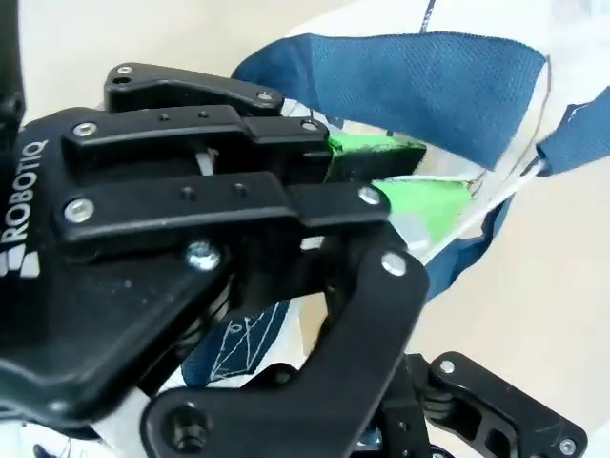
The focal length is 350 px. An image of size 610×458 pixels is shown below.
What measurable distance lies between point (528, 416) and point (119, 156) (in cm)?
12.6

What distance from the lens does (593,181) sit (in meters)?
0.288

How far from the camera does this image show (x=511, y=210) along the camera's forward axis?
314mm

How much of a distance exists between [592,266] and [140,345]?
1.510ft

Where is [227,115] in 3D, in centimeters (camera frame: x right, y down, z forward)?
(-2.1, -3.5, 9.3)

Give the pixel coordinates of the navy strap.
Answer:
(419,80)

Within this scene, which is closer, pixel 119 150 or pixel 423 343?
pixel 119 150

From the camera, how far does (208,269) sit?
6.9 cm

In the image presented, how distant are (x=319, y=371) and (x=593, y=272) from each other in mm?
436

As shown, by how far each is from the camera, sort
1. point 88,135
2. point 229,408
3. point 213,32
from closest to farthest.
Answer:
point 229,408
point 88,135
point 213,32

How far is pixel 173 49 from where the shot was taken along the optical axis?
31.3 centimetres

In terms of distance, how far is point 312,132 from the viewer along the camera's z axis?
10.4 cm

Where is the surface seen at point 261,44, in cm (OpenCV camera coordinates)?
(-3.8, -19.2, 30.5)

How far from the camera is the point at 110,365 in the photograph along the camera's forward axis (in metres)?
0.051

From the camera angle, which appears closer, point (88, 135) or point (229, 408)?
point (229, 408)

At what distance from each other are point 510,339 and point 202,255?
0.408 metres

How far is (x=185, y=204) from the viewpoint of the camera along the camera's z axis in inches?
2.71

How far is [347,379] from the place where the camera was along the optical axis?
61 mm
